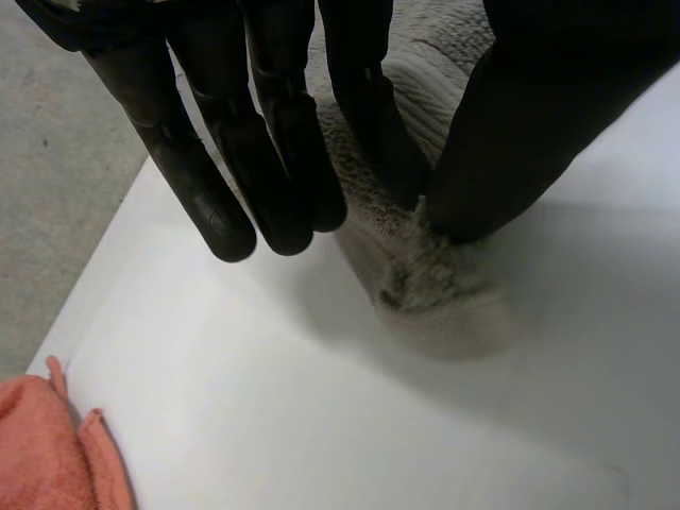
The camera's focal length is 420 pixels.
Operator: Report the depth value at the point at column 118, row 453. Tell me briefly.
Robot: The distance from the camera to the point at column 118, row 453 is 23.7 cm.
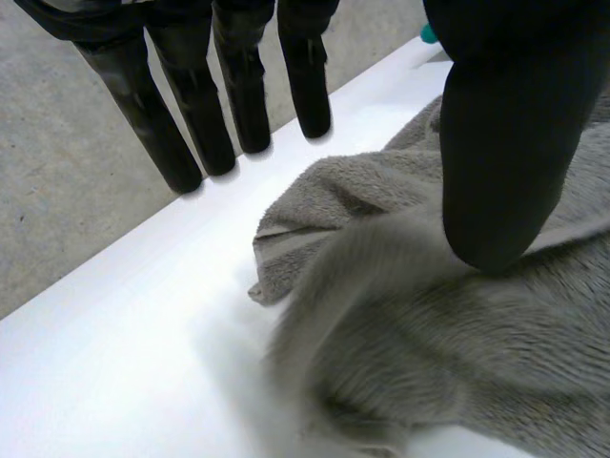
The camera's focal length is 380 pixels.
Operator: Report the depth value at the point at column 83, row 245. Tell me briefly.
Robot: The distance from the camera to the point at column 83, row 245 is 56.1 cm.
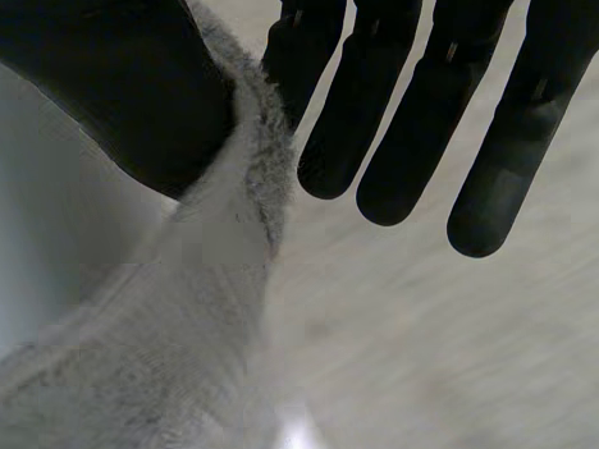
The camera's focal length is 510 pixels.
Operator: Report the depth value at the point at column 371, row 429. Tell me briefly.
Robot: The distance from the camera to the point at column 371, row 429 is 53.9 cm.
